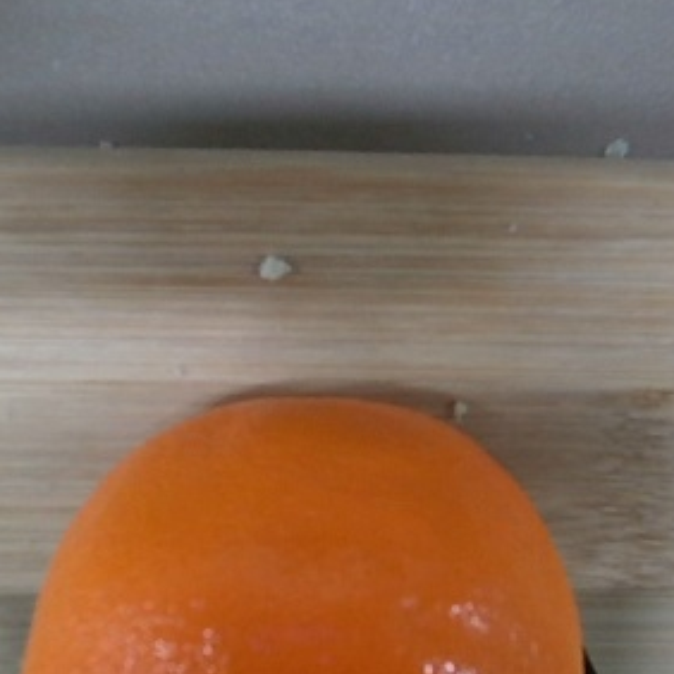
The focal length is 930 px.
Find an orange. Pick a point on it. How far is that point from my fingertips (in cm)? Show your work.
Where the fingertips would meet: pixel (324, 661), depth ≈ 16.4 cm
Orange: pixel (304, 658), depth ≈ 10.3 cm
Ahead = object depth - fingertip depth = 10.3 - 16.4 = -6.1 cm
Right of the fingertips ≈ 0.2 cm
Down from the fingertips ≈ -2.4 cm
Straight-line distance = √(ahead² + right² + down²) = √((-6.1)² + 0.2² + (-2.4)²) = 6.6 cm
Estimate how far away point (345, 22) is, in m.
0.15
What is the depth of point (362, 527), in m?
0.11
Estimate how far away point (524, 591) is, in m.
0.11
